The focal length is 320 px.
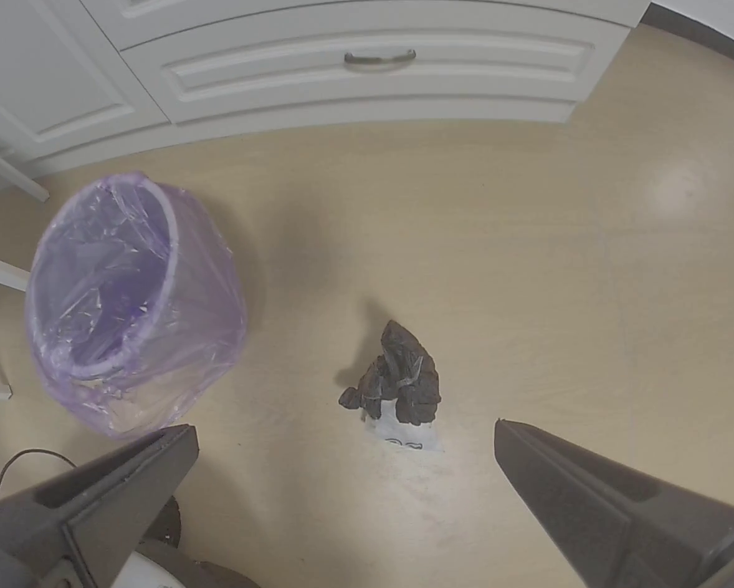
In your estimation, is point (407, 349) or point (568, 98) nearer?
point (407, 349)

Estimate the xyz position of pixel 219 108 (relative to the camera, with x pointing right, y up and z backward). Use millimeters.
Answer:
(-263, 332, -490)

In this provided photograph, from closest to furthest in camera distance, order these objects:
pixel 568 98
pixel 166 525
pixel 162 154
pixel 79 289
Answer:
1. pixel 79 289
2. pixel 166 525
3. pixel 568 98
4. pixel 162 154

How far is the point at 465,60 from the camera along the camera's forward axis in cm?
42.6

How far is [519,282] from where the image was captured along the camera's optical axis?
19.98 inches

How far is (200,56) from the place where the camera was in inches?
14.75

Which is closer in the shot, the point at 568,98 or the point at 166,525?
the point at 166,525

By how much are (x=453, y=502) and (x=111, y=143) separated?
93.3cm

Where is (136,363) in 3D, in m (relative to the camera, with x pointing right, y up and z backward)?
(-0.210, -0.068, -0.252)

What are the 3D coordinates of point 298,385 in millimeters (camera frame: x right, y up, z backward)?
(-103, -139, -479)

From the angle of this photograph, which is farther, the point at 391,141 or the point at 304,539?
the point at 391,141

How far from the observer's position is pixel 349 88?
0.479 metres

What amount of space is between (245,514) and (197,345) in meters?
0.326

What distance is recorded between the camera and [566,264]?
0.513m

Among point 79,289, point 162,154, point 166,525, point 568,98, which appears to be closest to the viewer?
point 79,289

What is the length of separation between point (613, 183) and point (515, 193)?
236 millimetres

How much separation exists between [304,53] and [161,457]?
520 millimetres

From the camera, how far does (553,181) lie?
1.796ft

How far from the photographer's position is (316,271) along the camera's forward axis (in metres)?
0.517

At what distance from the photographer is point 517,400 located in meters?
0.468

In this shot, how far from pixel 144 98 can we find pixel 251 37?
240 millimetres

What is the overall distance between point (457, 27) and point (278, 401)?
609mm

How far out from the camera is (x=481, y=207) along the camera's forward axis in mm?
537
